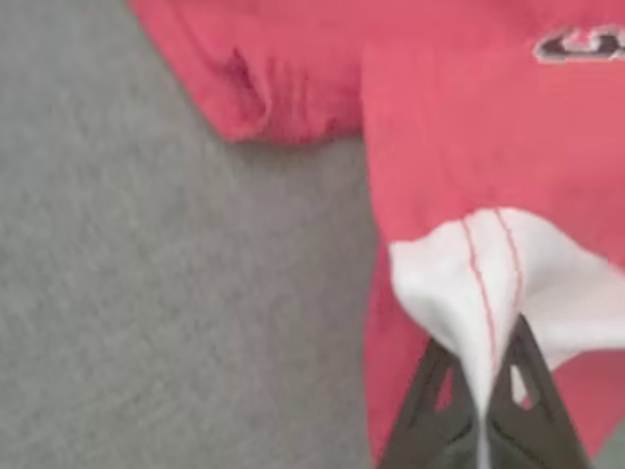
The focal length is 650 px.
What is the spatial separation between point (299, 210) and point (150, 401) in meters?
0.06

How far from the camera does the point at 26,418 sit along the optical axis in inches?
5.78

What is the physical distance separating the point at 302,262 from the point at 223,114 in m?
0.04

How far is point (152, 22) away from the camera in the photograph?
0.16 metres

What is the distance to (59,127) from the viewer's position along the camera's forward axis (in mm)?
155

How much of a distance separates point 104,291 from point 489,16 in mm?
122

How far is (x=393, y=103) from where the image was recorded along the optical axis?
148 mm

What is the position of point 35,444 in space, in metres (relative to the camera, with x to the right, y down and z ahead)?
(-0.055, 0.043, 0.147)

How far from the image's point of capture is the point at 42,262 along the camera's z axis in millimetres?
151

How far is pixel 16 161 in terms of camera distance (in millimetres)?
152

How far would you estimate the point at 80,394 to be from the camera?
15.0 cm

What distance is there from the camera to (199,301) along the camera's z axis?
16.0cm

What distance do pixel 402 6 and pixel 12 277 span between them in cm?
11.2

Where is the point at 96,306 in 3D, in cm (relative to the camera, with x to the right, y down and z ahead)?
(-4.4, 1.6, 15.3)

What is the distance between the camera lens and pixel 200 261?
16.1 centimetres

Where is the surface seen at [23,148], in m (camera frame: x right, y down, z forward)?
(-0.058, -0.017, 0.153)

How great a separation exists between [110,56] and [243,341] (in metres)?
0.07

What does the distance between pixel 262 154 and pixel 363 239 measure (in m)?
0.03
